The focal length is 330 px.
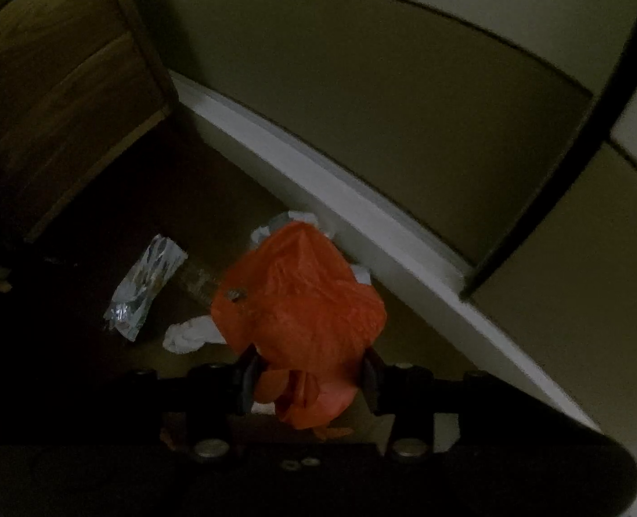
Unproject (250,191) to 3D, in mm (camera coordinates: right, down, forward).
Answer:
(-108, -108, 546)

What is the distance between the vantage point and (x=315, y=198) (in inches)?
17.20

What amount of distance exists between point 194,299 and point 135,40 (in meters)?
0.395

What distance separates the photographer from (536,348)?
0.309 metres

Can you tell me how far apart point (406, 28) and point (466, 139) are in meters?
0.099

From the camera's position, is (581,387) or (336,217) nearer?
(581,387)

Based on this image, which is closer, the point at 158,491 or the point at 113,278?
the point at 158,491

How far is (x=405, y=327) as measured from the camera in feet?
1.449

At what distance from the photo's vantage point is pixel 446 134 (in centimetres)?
26.0

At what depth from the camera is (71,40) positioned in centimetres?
30.1

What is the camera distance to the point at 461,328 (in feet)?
1.232

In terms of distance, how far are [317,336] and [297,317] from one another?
1.1 cm

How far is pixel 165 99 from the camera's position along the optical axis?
48.5cm

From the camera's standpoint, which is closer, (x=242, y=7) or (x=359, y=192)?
(x=242, y=7)

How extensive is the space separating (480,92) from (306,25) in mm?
169

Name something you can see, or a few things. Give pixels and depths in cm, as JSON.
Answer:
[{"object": "bunched orange plastic bag", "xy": [301, 304], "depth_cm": 13.8}, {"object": "dark wooden cabinet", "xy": [48, 101], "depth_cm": 33.8}]

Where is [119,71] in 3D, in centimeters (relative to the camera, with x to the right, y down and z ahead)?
(-28.6, -27.7, 39.3)

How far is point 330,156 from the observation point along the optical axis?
437mm
